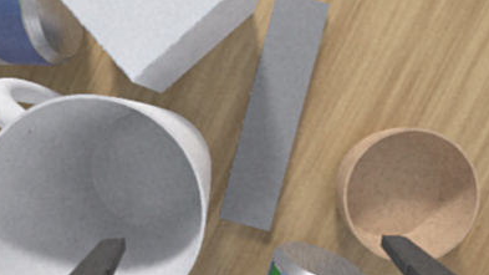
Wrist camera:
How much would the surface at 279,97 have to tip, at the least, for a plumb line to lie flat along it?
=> Roughly 90 degrees
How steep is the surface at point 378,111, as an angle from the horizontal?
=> Roughly 0 degrees
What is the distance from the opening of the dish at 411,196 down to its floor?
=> Roughly 22 millimeters
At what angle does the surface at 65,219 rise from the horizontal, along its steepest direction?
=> Roughly 89 degrees
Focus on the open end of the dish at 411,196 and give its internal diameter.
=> Roughly 70 millimeters
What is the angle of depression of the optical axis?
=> Roughly 84 degrees
